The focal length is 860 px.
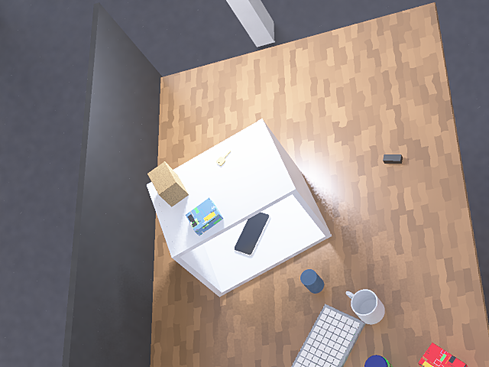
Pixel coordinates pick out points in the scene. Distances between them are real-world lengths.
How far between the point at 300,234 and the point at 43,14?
2.781m

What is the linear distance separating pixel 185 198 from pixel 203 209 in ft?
0.318

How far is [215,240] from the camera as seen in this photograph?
264.7 cm

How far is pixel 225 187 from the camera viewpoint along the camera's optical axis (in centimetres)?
235.2

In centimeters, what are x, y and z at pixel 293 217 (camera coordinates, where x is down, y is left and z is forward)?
(10.1, -14.5, 257.4)

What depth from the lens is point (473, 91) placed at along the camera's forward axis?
347.6 centimetres

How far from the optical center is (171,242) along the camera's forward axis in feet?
7.677

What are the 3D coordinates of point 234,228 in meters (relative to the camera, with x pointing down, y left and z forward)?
(0.137, 0.032, 2.639)

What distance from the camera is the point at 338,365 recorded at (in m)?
2.312

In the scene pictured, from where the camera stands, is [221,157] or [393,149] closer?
[221,157]

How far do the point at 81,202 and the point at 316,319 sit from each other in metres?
0.728

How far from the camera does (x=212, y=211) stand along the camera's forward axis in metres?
2.299

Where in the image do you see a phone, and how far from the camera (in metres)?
(251, 234), 2.595 metres

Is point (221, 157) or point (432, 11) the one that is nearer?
point (221, 157)

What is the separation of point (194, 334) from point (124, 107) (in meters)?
0.755

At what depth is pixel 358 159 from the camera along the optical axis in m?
2.595

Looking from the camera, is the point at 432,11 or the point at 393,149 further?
the point at 432,11

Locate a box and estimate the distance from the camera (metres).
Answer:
[204,216], 2.302 metres

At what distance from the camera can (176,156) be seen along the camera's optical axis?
9.446 feet
